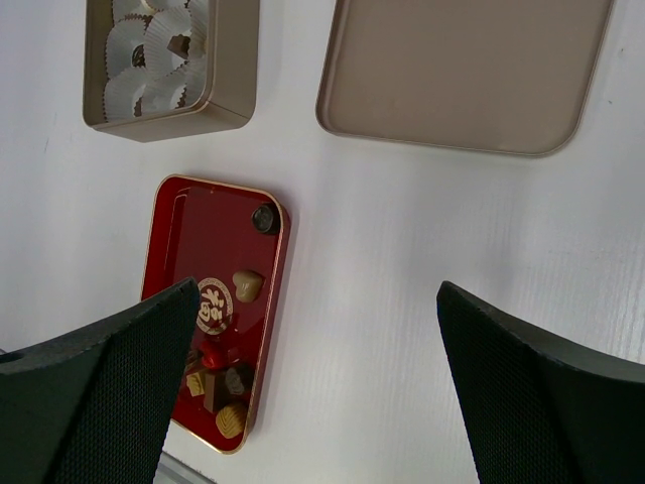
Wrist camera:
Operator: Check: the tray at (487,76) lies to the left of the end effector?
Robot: Nope.
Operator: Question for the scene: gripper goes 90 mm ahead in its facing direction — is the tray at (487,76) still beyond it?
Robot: Yep.
